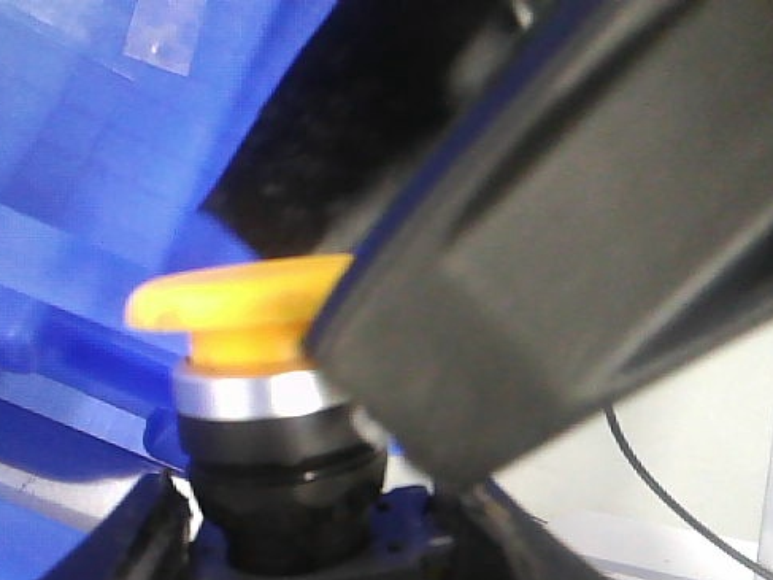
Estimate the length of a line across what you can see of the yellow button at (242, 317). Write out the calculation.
Real size ≈ 1.3 cm
Edges: (236, 265), (249, 374)
Size in pixels = sqrt((249 - 236)^2 + (374 - 265)^2) = 110 px
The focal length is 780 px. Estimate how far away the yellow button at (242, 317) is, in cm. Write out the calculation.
Distance = focal length * real size / size in pixels = 780 * 1.3 / 110 = 9.2 cm
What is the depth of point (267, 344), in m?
0.088
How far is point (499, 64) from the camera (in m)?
0.134
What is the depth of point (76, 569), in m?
0.083
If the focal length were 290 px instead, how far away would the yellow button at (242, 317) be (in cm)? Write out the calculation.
Distance = focal length * real size / size in pixels = 290 * 1.3 / 110 = 3.4 cm
